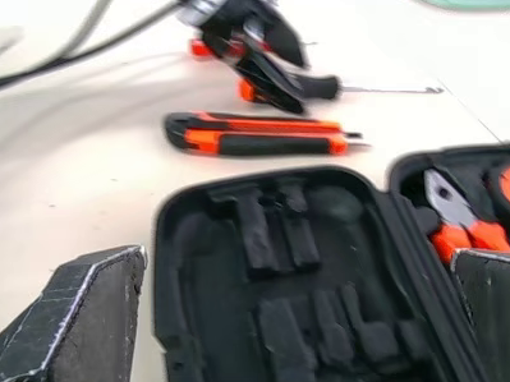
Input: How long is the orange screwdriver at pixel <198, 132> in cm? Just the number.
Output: 14.8
